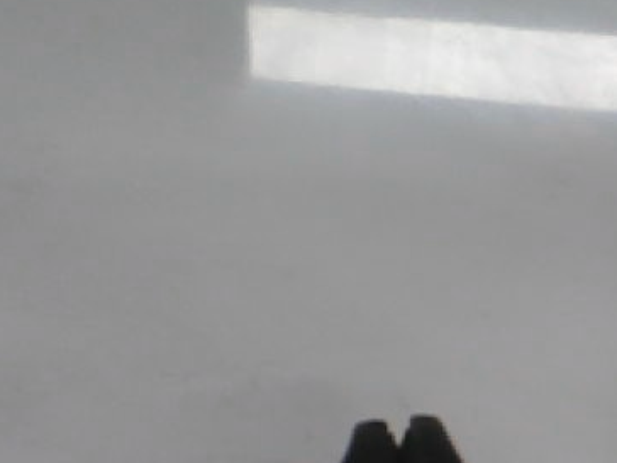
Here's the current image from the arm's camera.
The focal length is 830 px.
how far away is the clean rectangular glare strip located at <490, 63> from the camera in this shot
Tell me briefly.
18 cm, roughly.
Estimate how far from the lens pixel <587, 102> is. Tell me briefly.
Maybe 18 cm.
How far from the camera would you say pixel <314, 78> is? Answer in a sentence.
It's about 18 cm away.
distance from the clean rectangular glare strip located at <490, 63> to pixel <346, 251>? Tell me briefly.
Roughly 5 cm in a straight line.
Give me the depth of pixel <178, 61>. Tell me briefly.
Roughly 18 cm.
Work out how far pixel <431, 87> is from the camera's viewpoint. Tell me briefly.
18 cm, roughly.
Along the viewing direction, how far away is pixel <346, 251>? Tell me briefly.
About 17 cm from the camera.
